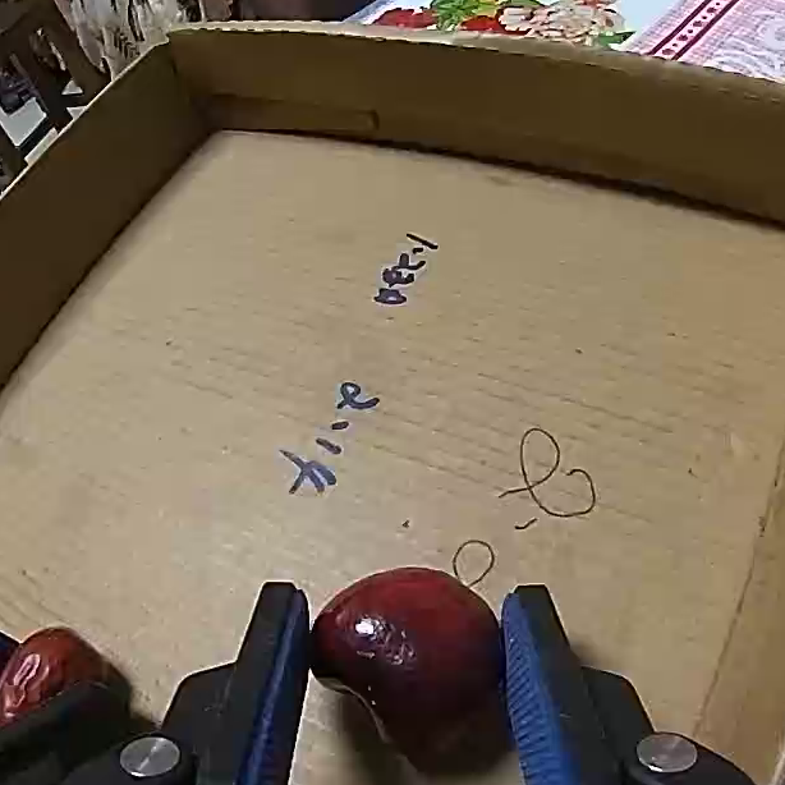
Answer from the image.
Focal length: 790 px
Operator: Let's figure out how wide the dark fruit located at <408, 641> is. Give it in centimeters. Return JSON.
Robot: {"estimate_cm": 2.9}
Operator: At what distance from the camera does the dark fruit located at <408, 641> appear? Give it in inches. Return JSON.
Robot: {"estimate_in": 4.3}
